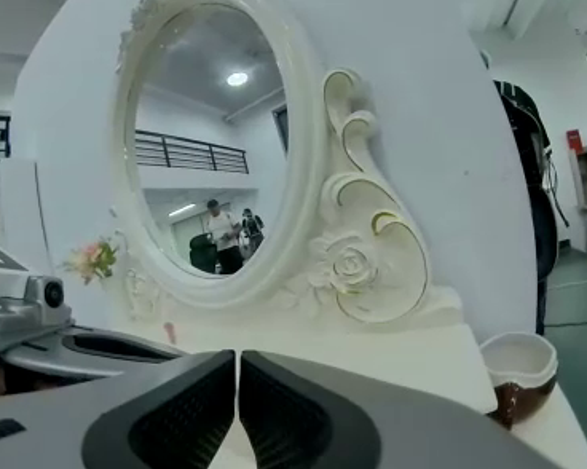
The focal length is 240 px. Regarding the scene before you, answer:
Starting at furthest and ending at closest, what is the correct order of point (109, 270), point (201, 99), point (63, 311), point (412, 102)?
point (109, 270), point (201, 99), point (412, 102), point (63, 311)

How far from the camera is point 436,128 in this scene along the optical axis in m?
0.267

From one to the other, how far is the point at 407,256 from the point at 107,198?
746 millimetres

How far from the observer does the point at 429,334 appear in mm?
263

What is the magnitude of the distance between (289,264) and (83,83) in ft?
3.229

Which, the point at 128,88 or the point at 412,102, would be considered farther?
the point at 128,88

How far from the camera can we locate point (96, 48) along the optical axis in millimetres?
522

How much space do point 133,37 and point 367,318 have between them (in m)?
0.722

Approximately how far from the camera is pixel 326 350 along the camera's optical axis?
29.7cm

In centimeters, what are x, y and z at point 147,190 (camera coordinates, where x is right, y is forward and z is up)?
(-35.2, 51.2, 10.9)

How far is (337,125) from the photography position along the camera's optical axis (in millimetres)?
274

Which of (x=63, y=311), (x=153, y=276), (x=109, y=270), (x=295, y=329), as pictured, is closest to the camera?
(x=63, y=311)

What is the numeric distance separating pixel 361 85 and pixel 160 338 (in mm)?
572

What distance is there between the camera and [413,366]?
9.15 inches

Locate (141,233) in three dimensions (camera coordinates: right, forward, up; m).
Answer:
(-0.352, 0.489, 0.001)

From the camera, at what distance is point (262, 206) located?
0.372 m

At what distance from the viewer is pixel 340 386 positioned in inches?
2.85

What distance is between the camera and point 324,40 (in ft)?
0.935

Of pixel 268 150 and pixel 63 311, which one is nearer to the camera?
pixel 63 311

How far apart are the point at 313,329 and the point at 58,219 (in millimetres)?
1319

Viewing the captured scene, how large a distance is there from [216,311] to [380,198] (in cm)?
32.3

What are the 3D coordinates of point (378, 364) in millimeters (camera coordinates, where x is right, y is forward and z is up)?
(98, 249, -141)

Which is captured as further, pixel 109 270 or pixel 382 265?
pixel 109 270
